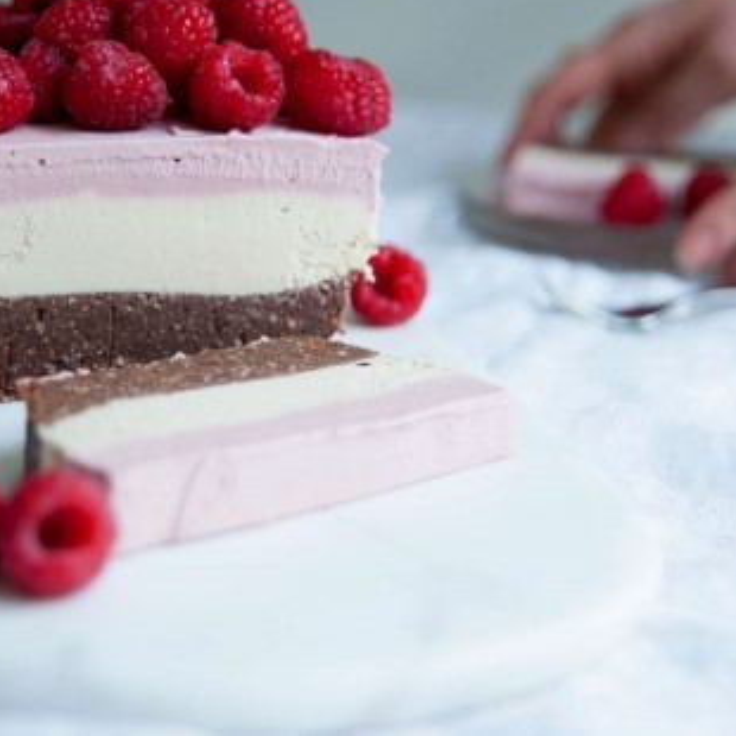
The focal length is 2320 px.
(1) What's the real length of the cake slice located at (262,433), longest dimension?
Solution: 3.6 inches.
(2) Give the depth of the raspberry located at (55,533) relative to the camera.
Solution: 16.2 inches.
(3) Edge to edge, how wide is the raspberry located at (55,533)?
Solution: 0.8 inches.
